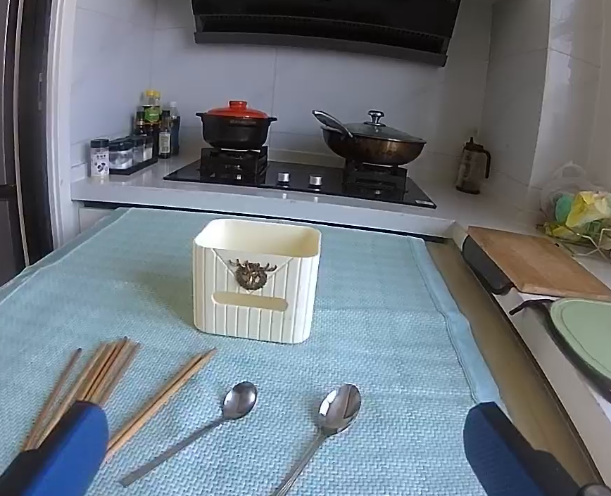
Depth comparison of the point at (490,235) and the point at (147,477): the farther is the point at (490,235).
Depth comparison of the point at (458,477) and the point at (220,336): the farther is the point at (220,336).
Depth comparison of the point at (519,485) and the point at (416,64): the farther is the point at (416,64).
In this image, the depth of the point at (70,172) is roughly 105.4 cm.
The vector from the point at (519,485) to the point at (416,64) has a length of 158.8 cm.
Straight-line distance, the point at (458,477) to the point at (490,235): 62.4 cm.
